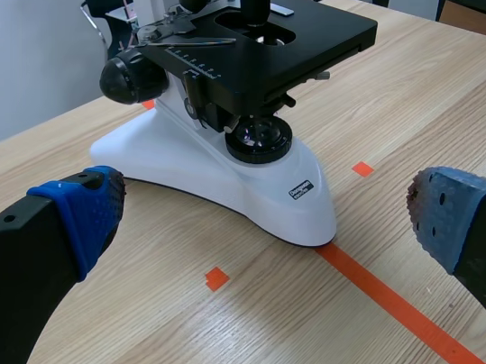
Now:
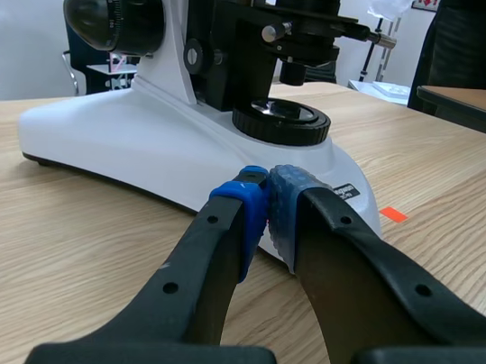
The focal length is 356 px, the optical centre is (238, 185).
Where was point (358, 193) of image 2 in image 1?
[312, 186]
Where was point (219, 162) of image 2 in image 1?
[222, 177]
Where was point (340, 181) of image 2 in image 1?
[300, 179]
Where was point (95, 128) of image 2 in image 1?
[140, 155]
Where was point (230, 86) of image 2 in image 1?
[221, 118]
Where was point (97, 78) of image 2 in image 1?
[119, 23]
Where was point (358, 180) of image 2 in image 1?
[315, 174]
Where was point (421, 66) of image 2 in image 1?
out of view
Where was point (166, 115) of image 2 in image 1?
[183, 140]
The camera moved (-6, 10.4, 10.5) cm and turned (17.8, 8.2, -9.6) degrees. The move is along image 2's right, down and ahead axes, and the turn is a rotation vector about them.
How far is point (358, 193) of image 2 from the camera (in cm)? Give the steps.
Match in image 1: (312, 186)
Lens distortion: small
Corrected for the turn = (312, 186) rotated by (-17.8, -8.2, 9.6) degrees = (252, 308)
Disparity in y = 308 − 193 = 115 px
Pixels from centre = 308 − 185 = 123 px
Depth = (focal length × move down − pixels from centre × move ahead) / disparity = (356 × 10.4 − 123 × 10.5) / 115 = (3702.4 − 1291.5) / 115 = 2410.9 / 115 = 21.0 cm
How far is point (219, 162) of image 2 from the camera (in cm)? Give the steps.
Match in image 1: (222, 177)
Lens distortion: small
Corrected for the turn = (222, 177) rotated by (-17.8, -8.2, 9.6) degrees = (160, 284)
Disparity in y = 284 − 162 = 122 px
Pixels from centre = 284 − 185 = 99 px
Depth = (focal length × move down − pixels from centre × move ahead) / disparity = (356 × 10.4 − 99 × 10.5) / 122 = (3702.4 − 1039.5) / 122 = 2662.9 / 122 = 21.8 cm
